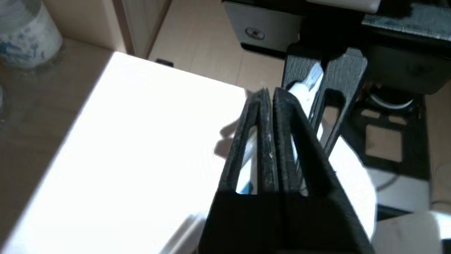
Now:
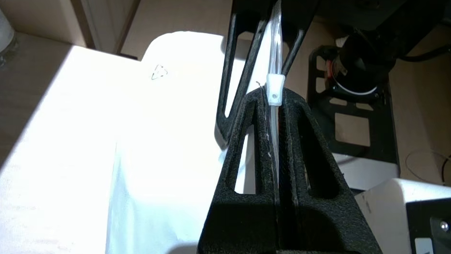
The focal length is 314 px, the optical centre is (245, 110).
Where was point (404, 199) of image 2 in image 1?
[441, 235]
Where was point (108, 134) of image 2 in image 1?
[145, 140]
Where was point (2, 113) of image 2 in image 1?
[49, 116]
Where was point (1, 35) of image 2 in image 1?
[51, 43]
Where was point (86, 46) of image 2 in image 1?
[127, 52]
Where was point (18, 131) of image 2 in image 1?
[63, 134]
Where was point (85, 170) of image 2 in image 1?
[123, 175]
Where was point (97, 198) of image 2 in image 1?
[133, 203]
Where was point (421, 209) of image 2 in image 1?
out of view
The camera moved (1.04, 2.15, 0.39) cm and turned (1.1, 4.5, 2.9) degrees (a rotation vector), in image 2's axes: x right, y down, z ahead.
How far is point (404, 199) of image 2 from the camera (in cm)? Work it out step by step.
In image 1: (441, 235)
Lens distortion: small
Without the rotation = (441, 235) rotated by (-1.1, -4.5, -2.9) degrees = (415, 227)
Disparity in y = 227 - 199 = 28 px
Pixels from centre = 227 - 110 = 117 px
Depth = (focal length * move down - pixels from centre * move ahead) / disparity = (314 * 2.15 - 117 * 0.39) / 28 = (675.1 - 45.63) / 28 = 629.47 / 28 = 22.5 cm
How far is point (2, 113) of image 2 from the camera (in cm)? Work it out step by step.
In image 1: (49, 116)
Lens distortion: small
Without the rotation = (49, 116) rotated by (-1.1, -4.5, -2.9) degrees = (13, 134)
Disparity in y = 134 - 113 = 21 px
Pixels from centre = 134 - 110 = 24 px
Depth = (focal length * move down - pixels from centre * move ahead) / disparity = (314 * 2.15 - 24 * 0.39) / 21 = (675.1 - 9.36) / 21 = 665.74 / 21 = 31.7 cm
